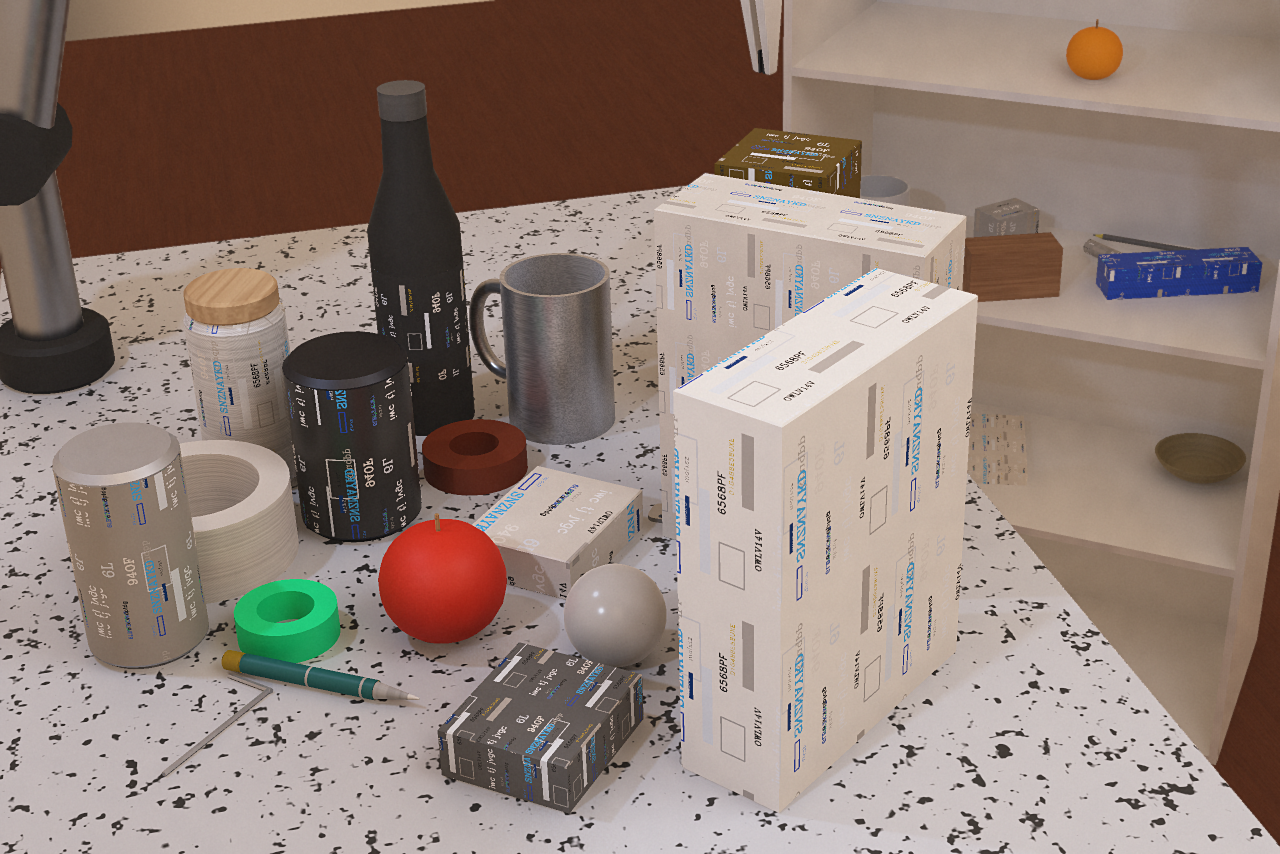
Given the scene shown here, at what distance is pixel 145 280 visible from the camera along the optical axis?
1.498m

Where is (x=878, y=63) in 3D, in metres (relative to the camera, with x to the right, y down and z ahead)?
(0.277, -0.422, 2.180)

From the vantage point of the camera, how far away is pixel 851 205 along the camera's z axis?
1026 mm

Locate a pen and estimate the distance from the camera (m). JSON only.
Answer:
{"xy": [311, 676], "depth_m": 0.999}

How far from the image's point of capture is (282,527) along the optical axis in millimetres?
1099

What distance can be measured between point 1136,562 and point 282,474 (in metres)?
1.753

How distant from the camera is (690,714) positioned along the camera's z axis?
0.916 m

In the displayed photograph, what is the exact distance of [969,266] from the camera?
222.9cm

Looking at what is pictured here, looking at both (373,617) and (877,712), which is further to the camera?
(373,617)

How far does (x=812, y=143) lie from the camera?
118.7 centimetres

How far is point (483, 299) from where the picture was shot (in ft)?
4.127

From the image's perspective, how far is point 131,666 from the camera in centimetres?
101.9

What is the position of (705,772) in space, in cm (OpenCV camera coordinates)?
(3.2, 17.1, 92.6)

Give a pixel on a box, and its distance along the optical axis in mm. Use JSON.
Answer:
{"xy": [820, 529], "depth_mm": 856}

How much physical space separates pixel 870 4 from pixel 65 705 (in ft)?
5.463

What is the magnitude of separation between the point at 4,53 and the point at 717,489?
64.8 cm

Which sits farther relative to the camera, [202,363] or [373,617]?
[202,363]

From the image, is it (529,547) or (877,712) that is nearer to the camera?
(877,712)

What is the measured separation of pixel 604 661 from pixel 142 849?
0.827 ft
